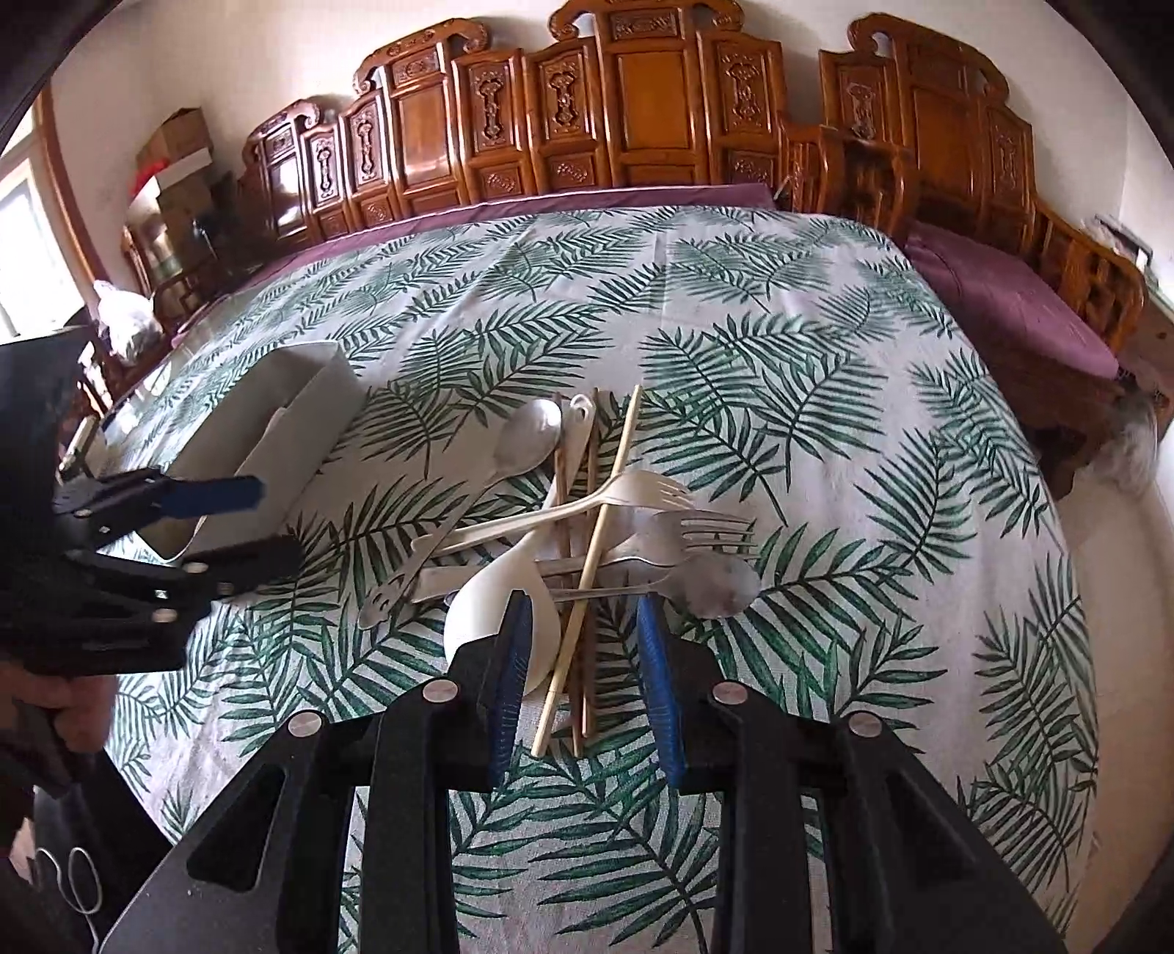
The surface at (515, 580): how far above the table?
2.2 centimetres
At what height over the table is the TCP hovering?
6.2 centimetres
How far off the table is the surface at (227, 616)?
0.0 centimetres
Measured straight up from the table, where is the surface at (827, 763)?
10.7 centimetres
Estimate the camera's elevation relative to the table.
18.6 centimetres
